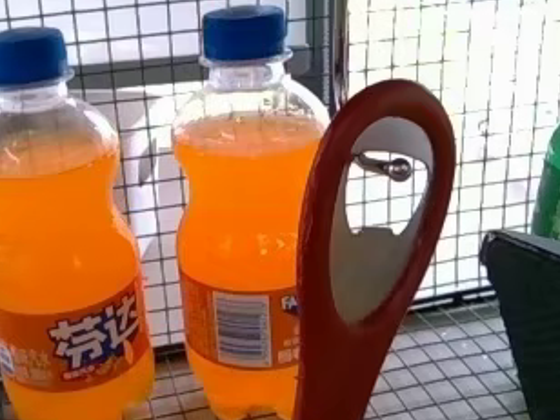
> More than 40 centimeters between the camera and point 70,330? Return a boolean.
False
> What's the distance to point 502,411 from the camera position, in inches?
Approx. 12.2 inches.
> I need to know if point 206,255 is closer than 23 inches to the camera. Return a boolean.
True
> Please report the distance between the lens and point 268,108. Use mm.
Approx. 266 millimeters.
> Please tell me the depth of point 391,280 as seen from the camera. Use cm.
Approx. 14.0 centimeters.
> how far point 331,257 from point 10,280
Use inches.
Approx. 6.6 inches.
